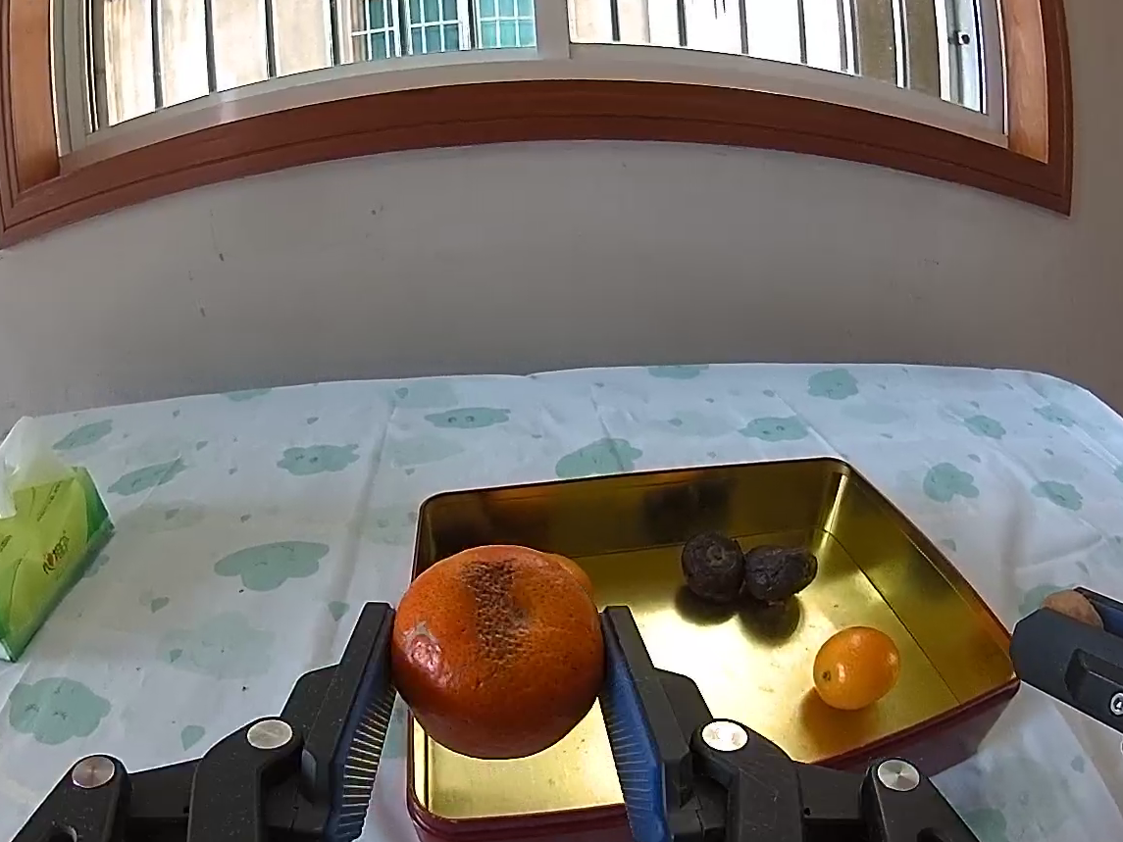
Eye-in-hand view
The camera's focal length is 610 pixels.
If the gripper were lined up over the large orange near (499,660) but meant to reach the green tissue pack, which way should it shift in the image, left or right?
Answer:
Left.
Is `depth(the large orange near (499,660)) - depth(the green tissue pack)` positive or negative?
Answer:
Negative.
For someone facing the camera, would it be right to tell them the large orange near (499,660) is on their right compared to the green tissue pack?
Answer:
No.
